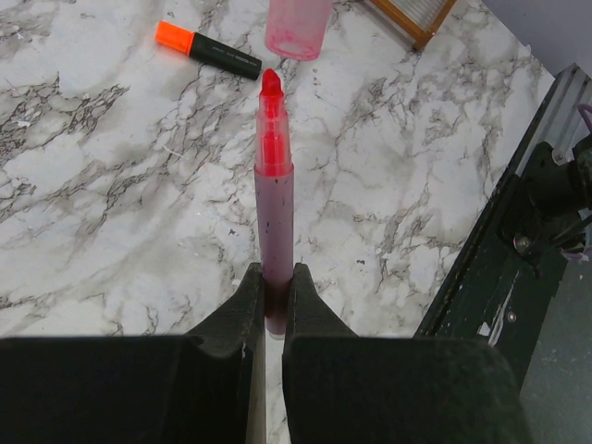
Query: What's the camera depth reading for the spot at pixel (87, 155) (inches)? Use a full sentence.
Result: The camera sees the spot at pixel (87, 155) at a depth of 12.3 inches.
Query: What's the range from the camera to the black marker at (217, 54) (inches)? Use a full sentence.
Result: The scene depth at the black marker at (217, 54) is 14.6 inches.
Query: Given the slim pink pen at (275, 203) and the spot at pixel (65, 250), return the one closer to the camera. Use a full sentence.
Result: Checking the slim pink pen at (275, 203) against the spot at pixel (65, 250), the one with less depth is the slim pink pen at (275, 203).
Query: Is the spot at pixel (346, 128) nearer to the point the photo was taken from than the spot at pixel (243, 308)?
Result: no
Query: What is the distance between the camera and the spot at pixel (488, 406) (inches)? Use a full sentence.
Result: The spot at pixel (488, 406) is at a depth of 1.2 inches.
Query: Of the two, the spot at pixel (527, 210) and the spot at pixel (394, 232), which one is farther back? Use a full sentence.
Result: In this photo, of the spot at pixel (527, 210) and the spot at pixel (394, 232), the more distant one is the spot at pixel (527, 210).
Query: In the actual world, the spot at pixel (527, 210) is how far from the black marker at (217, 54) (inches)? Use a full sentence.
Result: The distance from the spot at pixel (527, 210) to the black marker at (217, 54) is 17.0 inches.
